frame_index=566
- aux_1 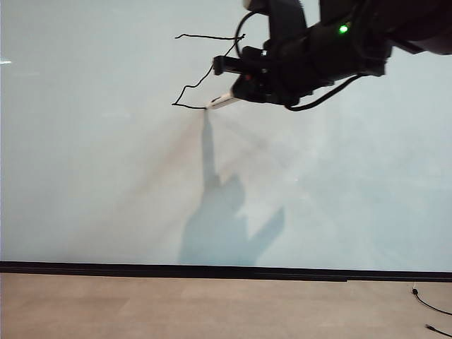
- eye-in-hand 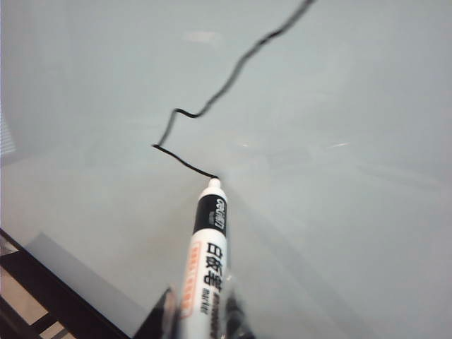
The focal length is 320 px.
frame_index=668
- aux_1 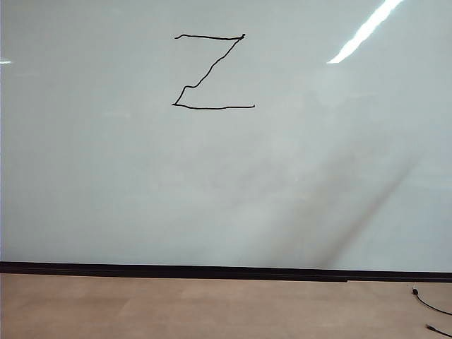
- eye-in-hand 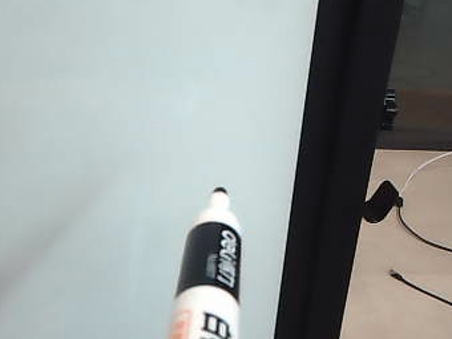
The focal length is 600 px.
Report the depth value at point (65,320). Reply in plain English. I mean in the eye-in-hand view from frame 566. Approximately 40.4 cm.
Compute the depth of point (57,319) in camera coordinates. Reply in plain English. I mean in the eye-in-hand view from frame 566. I'd say 40.5 cm.
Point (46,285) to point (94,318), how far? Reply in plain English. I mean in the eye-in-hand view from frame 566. About 10.1 cm.
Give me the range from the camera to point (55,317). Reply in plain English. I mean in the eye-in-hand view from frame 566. Its depth is about 40.9 cm.
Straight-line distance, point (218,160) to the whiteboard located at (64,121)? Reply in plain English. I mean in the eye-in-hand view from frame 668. Best guess: 8.0 cm.
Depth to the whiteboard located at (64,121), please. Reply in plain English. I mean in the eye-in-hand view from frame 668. I'd estimate 30.2 cm.
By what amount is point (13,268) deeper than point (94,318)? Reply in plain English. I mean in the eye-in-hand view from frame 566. My estimate is 7.2 cm.
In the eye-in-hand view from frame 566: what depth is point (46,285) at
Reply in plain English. The camera is 45.0 cm from point (46,285).
